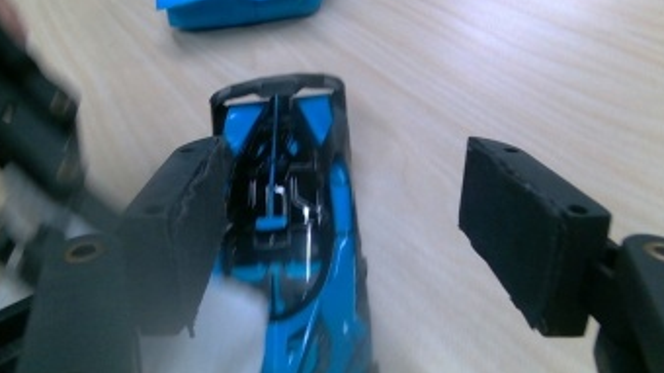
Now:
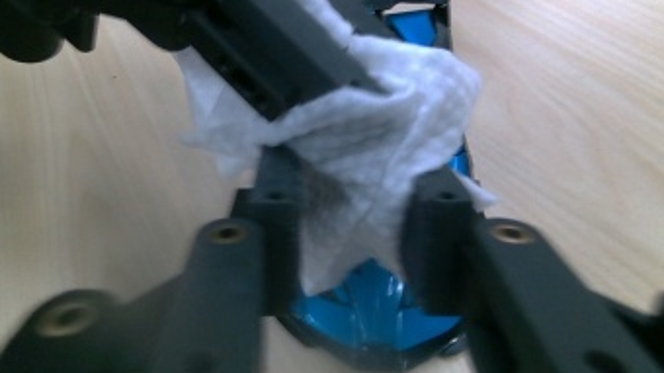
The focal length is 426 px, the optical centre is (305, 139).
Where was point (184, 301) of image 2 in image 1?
on the gripper
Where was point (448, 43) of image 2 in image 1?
[344, 128]
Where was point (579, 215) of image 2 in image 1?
[458, 278]
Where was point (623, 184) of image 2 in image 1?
hidden
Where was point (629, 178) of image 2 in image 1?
hidden
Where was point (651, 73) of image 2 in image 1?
[519, 141]
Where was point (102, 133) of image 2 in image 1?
hidden
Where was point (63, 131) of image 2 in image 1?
out of view
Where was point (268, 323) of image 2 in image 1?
out of view
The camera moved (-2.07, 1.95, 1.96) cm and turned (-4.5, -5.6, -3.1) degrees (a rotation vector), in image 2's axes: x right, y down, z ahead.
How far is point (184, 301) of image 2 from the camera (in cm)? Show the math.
Match in image 1: it moves with the camera, so can't triangulate
Depth ≈ 5.1 cm
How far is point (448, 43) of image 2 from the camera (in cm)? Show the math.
Match in image 1: (344, 128)
Lens distortion: small
With the camera's turn undone = (344, 128) rotated by (4.5, 5.6, 3.1) degrees = (388, 97)
Parallax in x = 388 − 448 = -60 px
Pixels from centre = 388 − 305 = 83 px
Depth = (focal length × move right − pixels from centre × move ahead) / parallax = (426 × (-2.07) − 83 × 1.96) / (-60) = (-881.82 − 162.68) / (-60) = -1044.5 / (-60) = 17.4 cm
